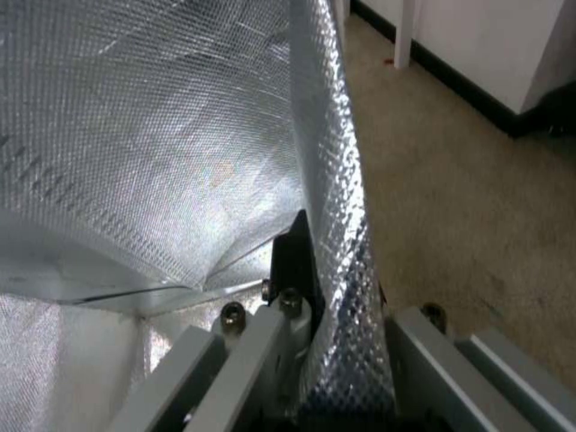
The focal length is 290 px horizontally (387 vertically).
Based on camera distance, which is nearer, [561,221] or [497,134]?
[561,221]

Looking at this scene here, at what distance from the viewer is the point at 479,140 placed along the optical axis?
845mm

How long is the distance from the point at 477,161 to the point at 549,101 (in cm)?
22.7

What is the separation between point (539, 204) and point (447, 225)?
9.02 inches

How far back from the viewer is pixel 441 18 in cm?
96.0

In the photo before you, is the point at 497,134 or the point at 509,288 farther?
the point at 497,134

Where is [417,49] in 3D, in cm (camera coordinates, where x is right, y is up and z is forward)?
(48.0, 46.9, 109.0)

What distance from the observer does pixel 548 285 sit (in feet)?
1.952

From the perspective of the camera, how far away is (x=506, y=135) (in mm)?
842

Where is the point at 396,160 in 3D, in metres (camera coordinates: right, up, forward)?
(0.312, 0.121, 0.845)

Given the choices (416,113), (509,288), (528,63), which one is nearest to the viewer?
(509,288)

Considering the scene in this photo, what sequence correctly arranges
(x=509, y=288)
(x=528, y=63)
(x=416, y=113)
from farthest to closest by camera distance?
(x=416, y=113), (x=528, y=63), (x=509, y=288)

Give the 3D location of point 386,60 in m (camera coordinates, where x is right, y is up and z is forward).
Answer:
(0.379, 0.459, 1.141)

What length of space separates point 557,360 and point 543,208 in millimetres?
305

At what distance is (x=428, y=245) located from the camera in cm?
67.5

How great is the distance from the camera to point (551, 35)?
2.260 feet

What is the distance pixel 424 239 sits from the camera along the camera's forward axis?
26.94 inches

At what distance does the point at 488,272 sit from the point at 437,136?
1.217 ft

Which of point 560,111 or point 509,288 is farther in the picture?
point 560,111

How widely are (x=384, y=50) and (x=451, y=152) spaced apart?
0.513 meters

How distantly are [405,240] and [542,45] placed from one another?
1.630ft

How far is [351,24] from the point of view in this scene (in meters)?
1.346

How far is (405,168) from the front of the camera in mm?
826
